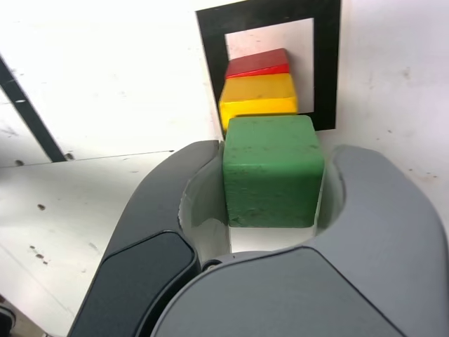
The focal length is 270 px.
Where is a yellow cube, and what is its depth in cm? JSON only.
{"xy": [264, 94], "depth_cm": 14.6}
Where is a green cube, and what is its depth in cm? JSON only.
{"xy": [273, 161], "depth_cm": 10.8}
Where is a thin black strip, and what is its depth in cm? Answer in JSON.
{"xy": [11, 88], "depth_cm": 24.3}
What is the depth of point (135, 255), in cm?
6.9
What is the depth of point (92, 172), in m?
0.293
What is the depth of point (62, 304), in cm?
49.7
